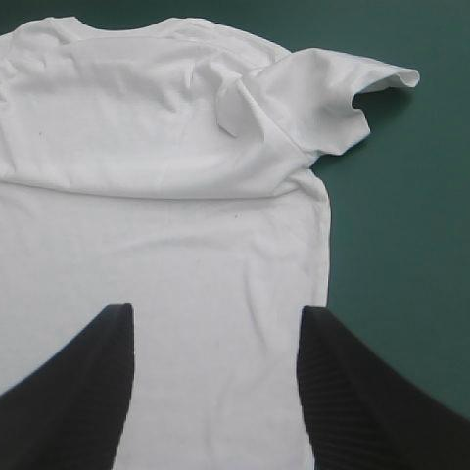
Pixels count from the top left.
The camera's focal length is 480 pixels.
Where does the T-shirt at [115, 225] sit laterally compared with the fingertips (cm)? Roughly is fine. -> left by 10 cm
Along the gripper's pointing direction, would the T-shirt at [115, 225] lie beyond a 20 cm advance? -> yes
